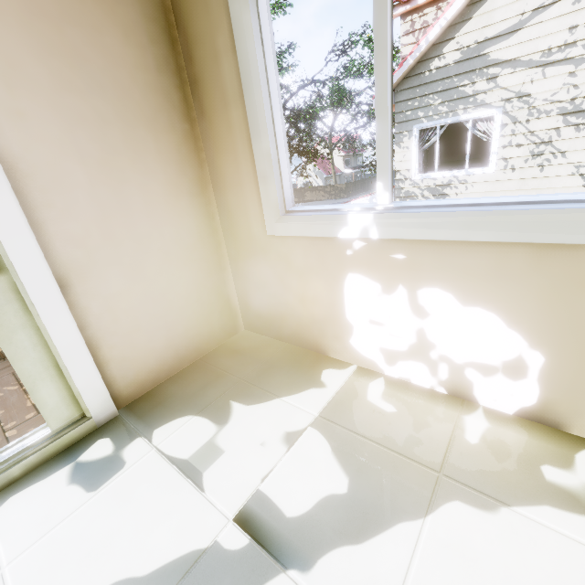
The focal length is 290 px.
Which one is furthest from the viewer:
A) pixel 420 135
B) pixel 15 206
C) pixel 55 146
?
pixel 420 135

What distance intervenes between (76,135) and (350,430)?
1.66 meters

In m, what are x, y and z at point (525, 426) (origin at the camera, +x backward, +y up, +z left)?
(-1.11, -0.51, -0.88)

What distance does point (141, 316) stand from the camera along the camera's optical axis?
1523 mm

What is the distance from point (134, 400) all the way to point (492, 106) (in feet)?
30.0

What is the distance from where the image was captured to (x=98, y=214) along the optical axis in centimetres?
131

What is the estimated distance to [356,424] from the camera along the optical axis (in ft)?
4.01

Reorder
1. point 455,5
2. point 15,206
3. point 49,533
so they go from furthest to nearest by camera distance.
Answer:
point 455,5, point 15,206, point 49,533

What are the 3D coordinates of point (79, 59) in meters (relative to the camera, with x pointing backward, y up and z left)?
(-1.18, 0.94, 0.86)

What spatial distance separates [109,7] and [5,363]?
7.69 feet

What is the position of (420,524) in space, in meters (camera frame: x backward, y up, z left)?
(-0.86, -0.69, -0.38)

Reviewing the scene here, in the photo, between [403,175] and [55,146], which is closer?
[55,146]

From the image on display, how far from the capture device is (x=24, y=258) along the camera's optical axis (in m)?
1.11

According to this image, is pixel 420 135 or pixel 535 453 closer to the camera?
pixel 535 453

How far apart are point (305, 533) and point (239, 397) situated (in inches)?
27.2

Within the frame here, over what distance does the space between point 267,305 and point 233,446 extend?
0.86 meters

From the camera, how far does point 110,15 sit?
1.24 m

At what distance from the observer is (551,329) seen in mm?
977

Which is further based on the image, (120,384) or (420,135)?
(420,135)

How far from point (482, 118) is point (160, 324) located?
29.4ft

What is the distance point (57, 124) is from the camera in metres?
1.16

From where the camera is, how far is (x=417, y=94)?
302 inches

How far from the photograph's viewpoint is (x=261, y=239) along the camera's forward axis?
5.44ft
